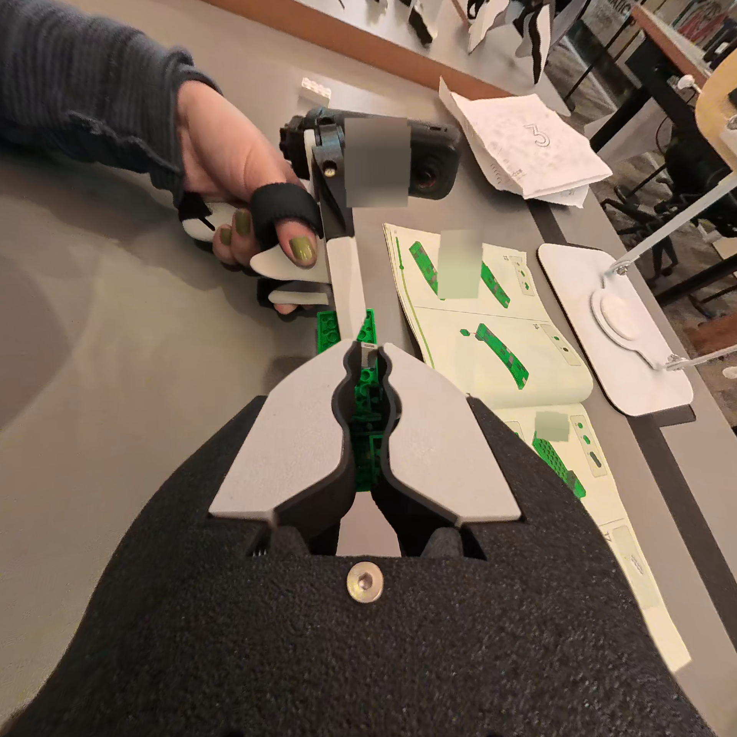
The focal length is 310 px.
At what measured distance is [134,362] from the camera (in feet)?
0.593

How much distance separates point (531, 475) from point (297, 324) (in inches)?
7.48

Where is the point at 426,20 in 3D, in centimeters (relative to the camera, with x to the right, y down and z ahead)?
(8.3, -49.5, 44.0)

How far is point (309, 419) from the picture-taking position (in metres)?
0.086

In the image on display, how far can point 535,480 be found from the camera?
0.070 metres

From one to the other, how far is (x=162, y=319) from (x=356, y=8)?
0.509m

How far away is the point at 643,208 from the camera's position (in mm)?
2393

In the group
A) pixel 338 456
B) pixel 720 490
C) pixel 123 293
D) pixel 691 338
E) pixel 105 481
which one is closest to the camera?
pixel 338 456

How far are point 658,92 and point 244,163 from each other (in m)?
2.078

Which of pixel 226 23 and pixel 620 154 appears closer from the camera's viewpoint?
pixel 226 23

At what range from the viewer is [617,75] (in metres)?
3.572

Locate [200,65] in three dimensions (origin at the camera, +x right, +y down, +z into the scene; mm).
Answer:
(-164, -296, 302)

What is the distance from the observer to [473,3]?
538 millimetres

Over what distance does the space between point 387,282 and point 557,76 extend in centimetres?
431.9

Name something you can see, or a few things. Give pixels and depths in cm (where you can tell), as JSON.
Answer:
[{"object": "open instruction booklet", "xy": [490, 351], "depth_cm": 26.6}, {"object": "small grey brick", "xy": [367, 356]}, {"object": "green plate", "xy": [364, 385], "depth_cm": 14.0}, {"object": "folded paper bag", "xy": [518, 143], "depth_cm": 38.1}]

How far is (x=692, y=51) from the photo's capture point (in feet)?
4.523

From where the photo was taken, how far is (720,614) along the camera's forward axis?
0.260 m

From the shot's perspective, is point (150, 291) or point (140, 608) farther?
point (150, 291)
